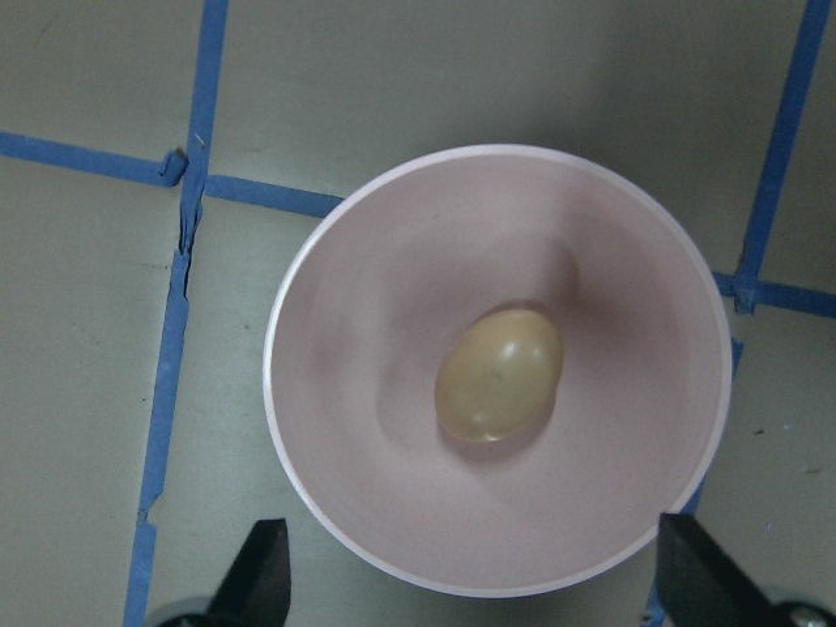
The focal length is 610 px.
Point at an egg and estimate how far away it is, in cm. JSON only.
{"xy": [498, 378], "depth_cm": 22.1}
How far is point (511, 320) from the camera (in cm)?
22.6
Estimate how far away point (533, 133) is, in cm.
24.8
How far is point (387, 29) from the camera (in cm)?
24.3
